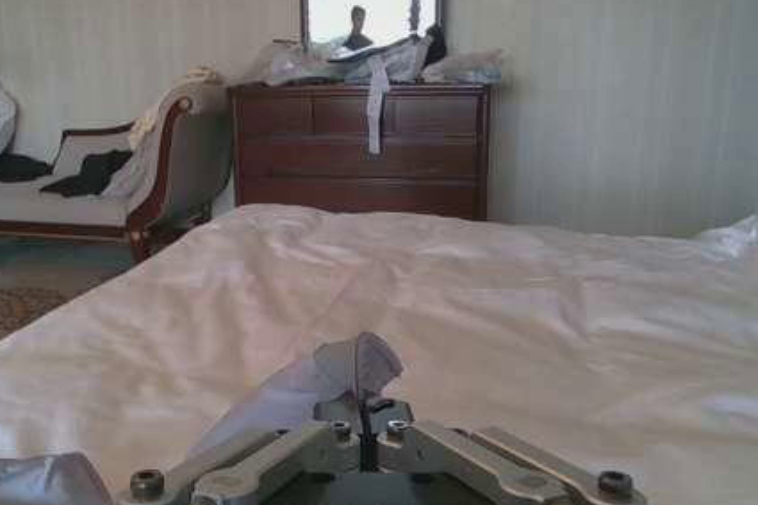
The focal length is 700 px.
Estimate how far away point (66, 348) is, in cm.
88.6
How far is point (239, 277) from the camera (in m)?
1.199
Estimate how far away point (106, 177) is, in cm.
340.9
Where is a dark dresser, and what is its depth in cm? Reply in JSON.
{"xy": [300, 134], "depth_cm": 316.0}
